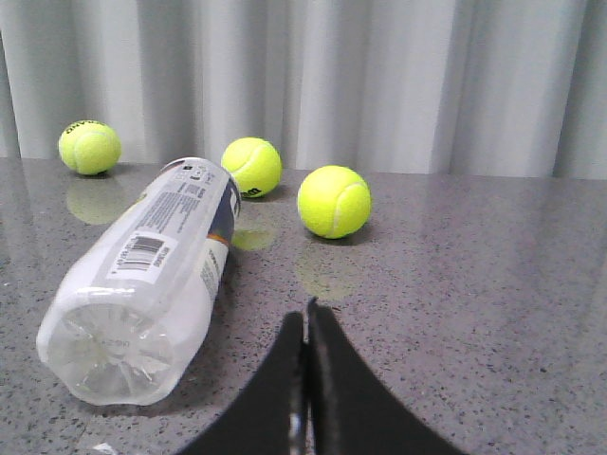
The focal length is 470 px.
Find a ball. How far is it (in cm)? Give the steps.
Position in the image: (334, 196)
Edges: (299, 213), (369, 189)
Size in pixels = √((369 - 299)² + (213 - 189)²) = 74 px
Physical size ≈ 6.6 cm
Distance = focal length · physical size / size in pixels = 470 · 6.6 / 74 = 41.9 cm
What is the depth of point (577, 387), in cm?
25.7
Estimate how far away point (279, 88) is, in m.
0.65
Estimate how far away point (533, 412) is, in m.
0.24
